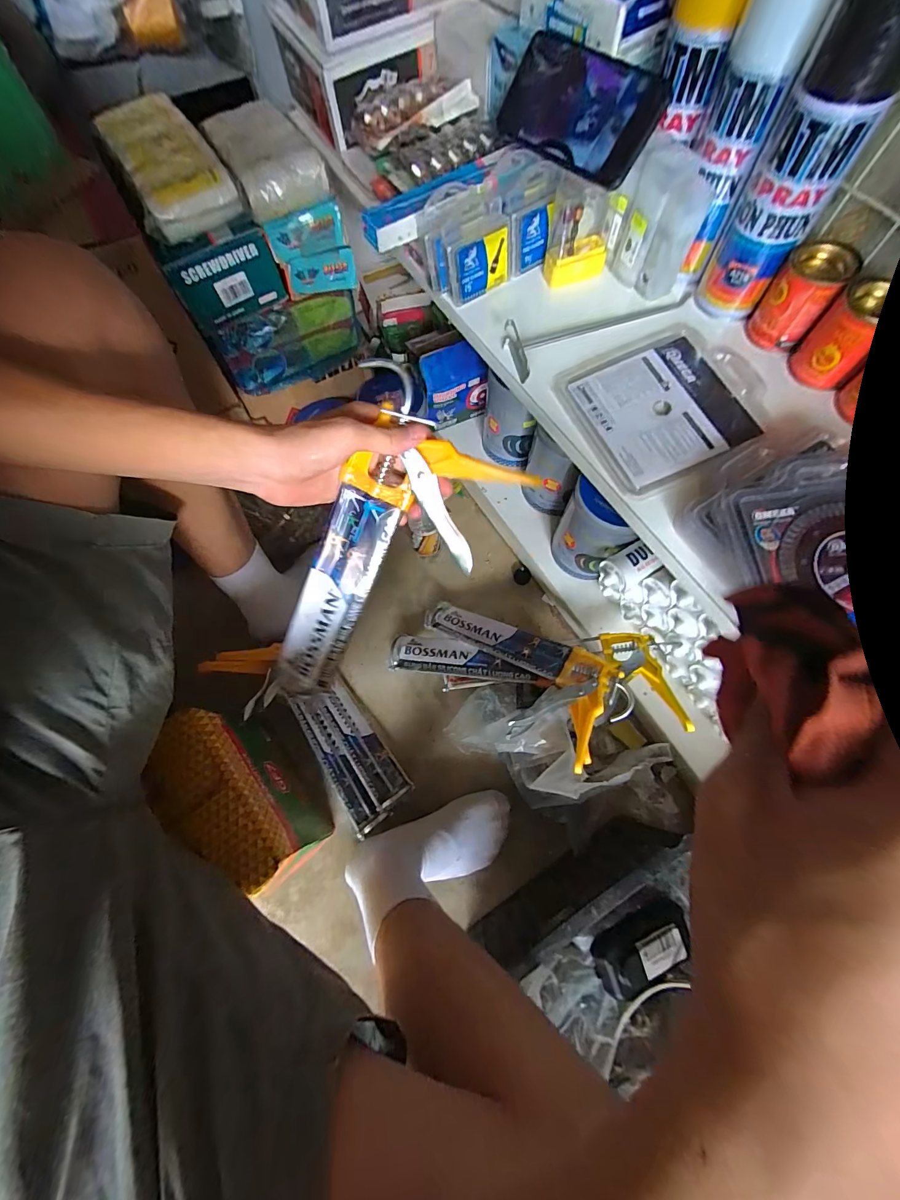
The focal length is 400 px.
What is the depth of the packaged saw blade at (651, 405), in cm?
38.7
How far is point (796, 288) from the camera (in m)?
0.351
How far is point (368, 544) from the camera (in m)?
0.355
